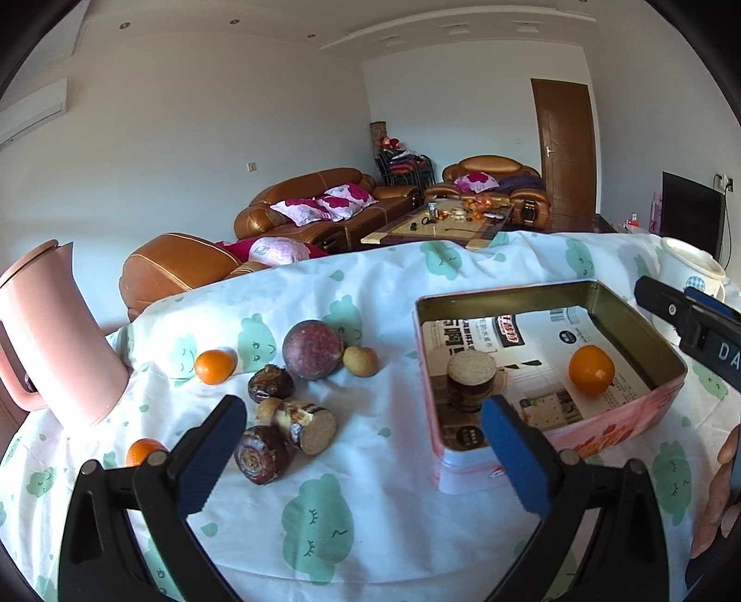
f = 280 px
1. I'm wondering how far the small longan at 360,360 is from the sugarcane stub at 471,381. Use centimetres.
9.1 cm
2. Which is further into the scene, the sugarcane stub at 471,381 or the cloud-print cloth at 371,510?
the sugarcane stub
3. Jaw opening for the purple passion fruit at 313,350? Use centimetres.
5.0 cm
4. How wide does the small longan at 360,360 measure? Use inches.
1.1 in
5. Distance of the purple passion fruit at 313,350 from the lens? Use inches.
8.7 in
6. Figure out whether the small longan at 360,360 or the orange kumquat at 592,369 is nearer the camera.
the orange kumquat
